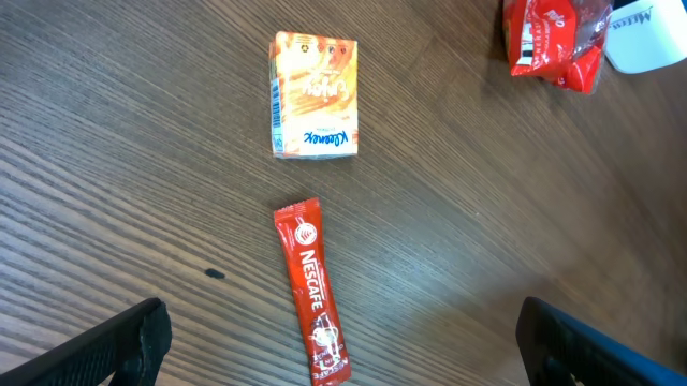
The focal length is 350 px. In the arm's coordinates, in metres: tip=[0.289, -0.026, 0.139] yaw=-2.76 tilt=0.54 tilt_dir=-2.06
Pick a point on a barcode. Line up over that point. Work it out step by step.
Barcode: at (277, 143)
Going straight down, the gripper lands at: (245, 218)
Gap right in the image: about 0.018 m
Gap up in the image: about 0.050 m
Image right, in the arm's axes = (cos(yaw), sin(yaw)) = (cos(-2.76), sin(-2.76)) = (-0.928, -0.372)
Image up, in the arm's axes = (-sin(yaw), cos(yaw)) = (0.372, -0.928)
Move = gap right * image right + gap up * image up = 0.018 * (-0.928, -0.372) + 0.050 * (0.372, -0.928) = (0.002, -0.053) m
New position = tip + move = (0.289, -0.026) + (0.002, -0.053) = (0.291, -0.079) m
Length of the move = sqrt(0.002^2 + (-0.053)^2) = 0.053 m
Lined up to begin with (within 0.02 m)? 0.053 >= 0.02, so no
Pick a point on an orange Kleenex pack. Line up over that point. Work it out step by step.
Orange Kleenex pack: at (313, 60)
Going straight down, the gripper lands at: (245, 218)
Gap right in the image: about 0.038 m
Gap up in the image: about 0.100 m
Image right, in the arm's axes = (cos(yaw), sin(yaw)) = (cos(-2.76), sin(-2.76)) = (-0.928, -0.372)
Image up, in the arm's axes = (-sin(yaw), cos(yaw)) = (0.372, -0.928)
Move = gap right * image right + gap up * image up = 0.038 * (-0.928, -0.372) + 0.100 * (0.372, -0.928) = (0.002, -0.107) m
New position = tip + move = (0.289, -0.026) + (0.002, -0.107) = (0.291, -0.133) m
Length of the move = sqrt(0.002^2 + (-0.107)^2) = 0.107 m
Lined up to begin with (within 0.02 m)? 0.107 >= 0.02, so no
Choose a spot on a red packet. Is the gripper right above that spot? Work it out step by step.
Red packet: at (298, 218)
Going straight down, the gripper lands at: (245, 218)
Gap right in the image: about 0.034 m
Gap up in the image: about -0.001 m
Image right, in the arm's axes = (cos(yaw), sin(yaw)) = (cos(-2.76), sin(-2.76)) = (-0.928, -0.372)
Image up, in the arm's axes = (-sin(yaw), cos(yaw)) = (0.372, -0.928)
Move = gap right * image right + gap up * image up = 0.034 * (-0.928, -0.372) + (-0.001) * (0.372, -0.928) = (-0.032, -0.012) m
New position = tip + move = (0.289, -0.026) + (-0.032, -0.012) = (0.257, -0.038) m
Length of the move = sqrt((-0.032)^2 + (-0.012)^2) = 0.034 m
Lined up (within 0.02 m)? 0.034 >= 0.02, so no
